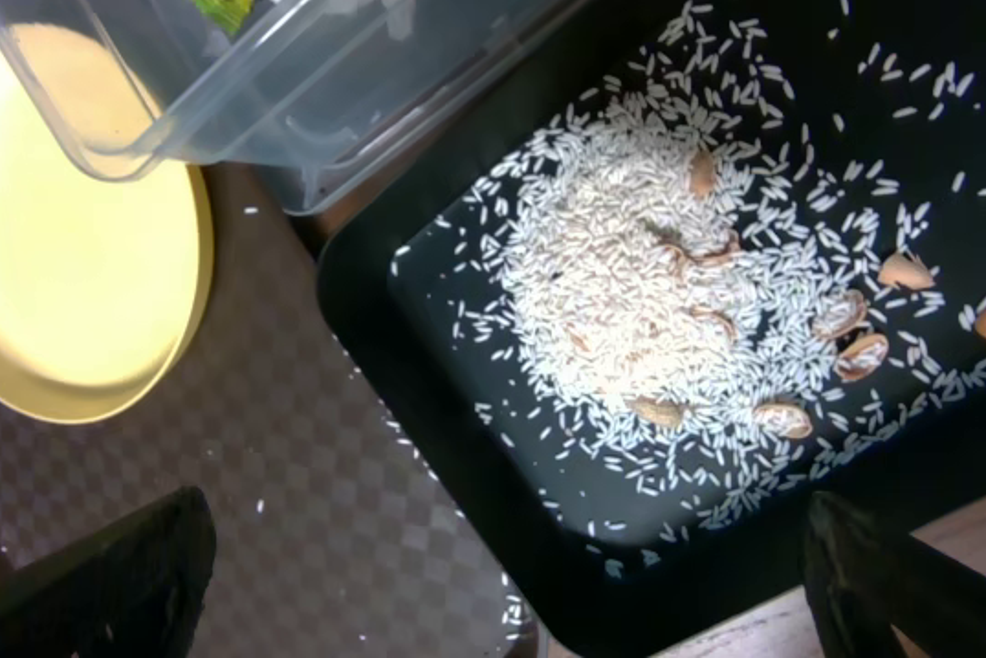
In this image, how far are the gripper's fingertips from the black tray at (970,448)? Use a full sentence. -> The black tray at (970,448) lies roughly 0.176 meters from the fingertips.
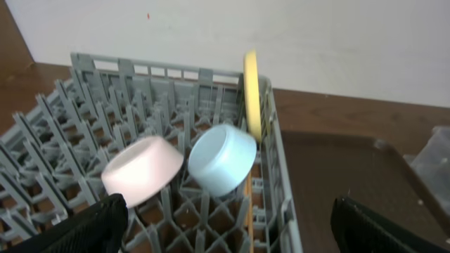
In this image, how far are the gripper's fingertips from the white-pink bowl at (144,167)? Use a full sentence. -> The white-pink bowl at (144,167) lies roughly 0.227 meters from the fingertips.
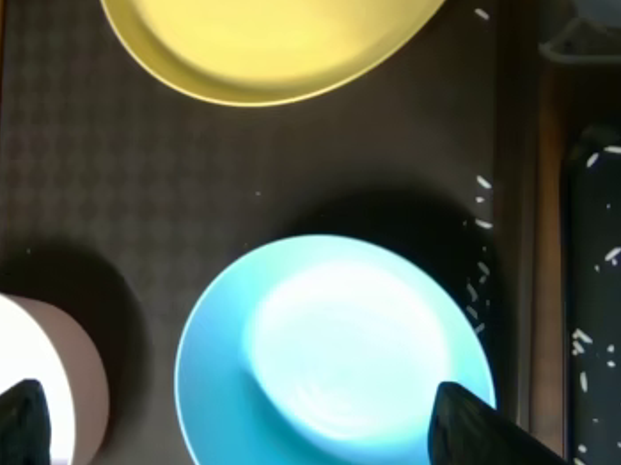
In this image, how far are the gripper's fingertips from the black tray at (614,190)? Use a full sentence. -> The black tray at (614,190) lies roughly 0.199 meters from the fingertips.
